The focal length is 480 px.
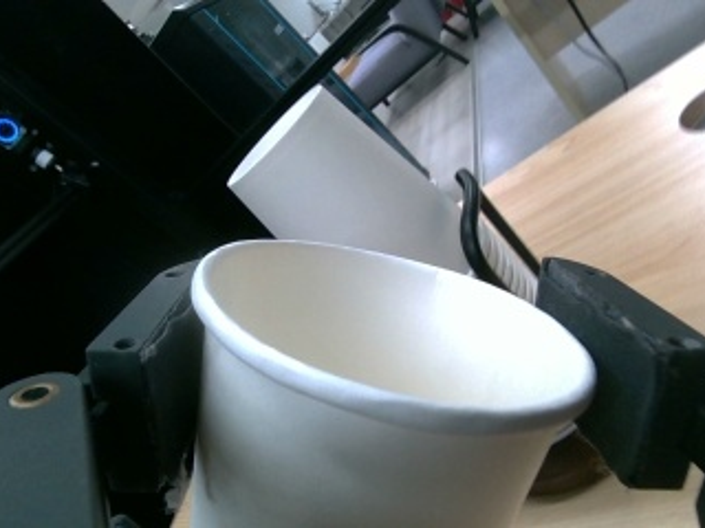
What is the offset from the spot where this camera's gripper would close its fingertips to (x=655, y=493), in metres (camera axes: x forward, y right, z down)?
(0.082, 0.116, 0.086)

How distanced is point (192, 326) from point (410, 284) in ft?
0.16

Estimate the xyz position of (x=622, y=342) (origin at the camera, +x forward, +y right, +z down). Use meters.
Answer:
(0.073, 0.041, 0.012)

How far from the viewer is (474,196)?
7.35 inches

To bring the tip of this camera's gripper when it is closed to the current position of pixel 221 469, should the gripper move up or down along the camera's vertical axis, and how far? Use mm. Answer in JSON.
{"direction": "down", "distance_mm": 23}

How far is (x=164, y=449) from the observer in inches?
2.67

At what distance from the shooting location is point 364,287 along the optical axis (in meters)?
0.10

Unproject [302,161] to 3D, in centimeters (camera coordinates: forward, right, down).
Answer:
(16.7, -1.7, -3.6)

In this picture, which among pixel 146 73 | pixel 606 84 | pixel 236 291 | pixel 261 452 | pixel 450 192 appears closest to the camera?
pixel 261 452

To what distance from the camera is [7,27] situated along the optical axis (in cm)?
116.9

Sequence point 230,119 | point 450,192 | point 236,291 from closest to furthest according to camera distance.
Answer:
point 236,291 → point 230,119 → point 450,192

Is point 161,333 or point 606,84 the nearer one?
point 161,333

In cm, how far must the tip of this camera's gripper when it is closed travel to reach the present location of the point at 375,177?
7.3

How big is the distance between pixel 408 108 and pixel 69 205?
260.6 cm

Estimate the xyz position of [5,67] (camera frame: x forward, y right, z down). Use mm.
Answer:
(1198, -895, -509)

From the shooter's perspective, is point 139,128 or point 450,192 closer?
point 139,128

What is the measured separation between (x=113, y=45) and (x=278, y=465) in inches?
55.83

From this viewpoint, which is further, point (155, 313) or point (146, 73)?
point (146, 73)

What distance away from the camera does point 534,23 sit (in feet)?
4.29

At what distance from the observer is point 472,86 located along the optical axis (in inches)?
107.11

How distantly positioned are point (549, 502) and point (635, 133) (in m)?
0.27

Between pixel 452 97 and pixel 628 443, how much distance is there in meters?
3.02

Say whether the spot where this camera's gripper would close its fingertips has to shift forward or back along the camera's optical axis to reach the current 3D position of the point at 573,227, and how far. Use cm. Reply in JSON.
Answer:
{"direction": "forward", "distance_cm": 22.0}

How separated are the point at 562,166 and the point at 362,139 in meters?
0.27

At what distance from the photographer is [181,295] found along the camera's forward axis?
0.08 meters

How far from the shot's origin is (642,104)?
36.7 centimetres

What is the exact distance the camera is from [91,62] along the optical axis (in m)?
1.22
